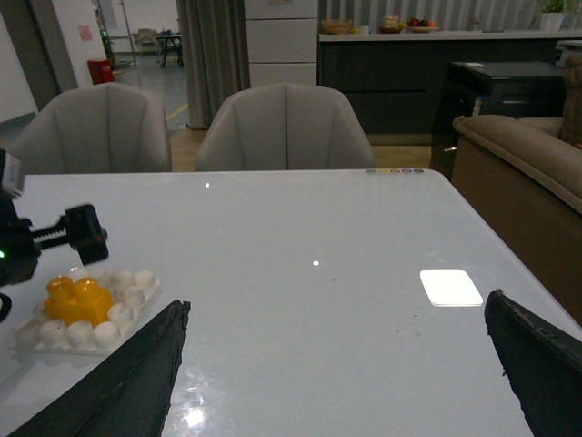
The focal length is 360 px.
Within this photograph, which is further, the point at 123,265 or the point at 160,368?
the point at 123,265

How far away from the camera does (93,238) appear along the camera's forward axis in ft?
1.205

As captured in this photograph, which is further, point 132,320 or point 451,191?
point 451,191

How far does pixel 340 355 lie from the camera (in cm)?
40.9

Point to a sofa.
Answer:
(527,155)

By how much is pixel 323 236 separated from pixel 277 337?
242 mm

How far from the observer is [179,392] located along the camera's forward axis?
1.211 feet

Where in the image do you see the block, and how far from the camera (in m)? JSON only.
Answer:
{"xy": [78, 299], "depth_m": 0.410}

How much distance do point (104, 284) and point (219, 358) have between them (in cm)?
19.1

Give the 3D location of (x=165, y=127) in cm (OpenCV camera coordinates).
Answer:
(-34.3, -26.1, 98.0)

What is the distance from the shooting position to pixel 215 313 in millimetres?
468

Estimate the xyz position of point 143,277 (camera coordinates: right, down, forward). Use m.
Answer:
(-0.200, 0.073, 0.489)

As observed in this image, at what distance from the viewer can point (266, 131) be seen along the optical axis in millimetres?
987

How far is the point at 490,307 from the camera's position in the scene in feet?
0.318

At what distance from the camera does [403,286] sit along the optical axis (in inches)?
20.20

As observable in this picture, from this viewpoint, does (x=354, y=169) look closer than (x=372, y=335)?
No

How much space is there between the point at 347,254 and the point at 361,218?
5.00 inches

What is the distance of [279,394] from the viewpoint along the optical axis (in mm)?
367

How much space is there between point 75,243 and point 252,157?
679mm
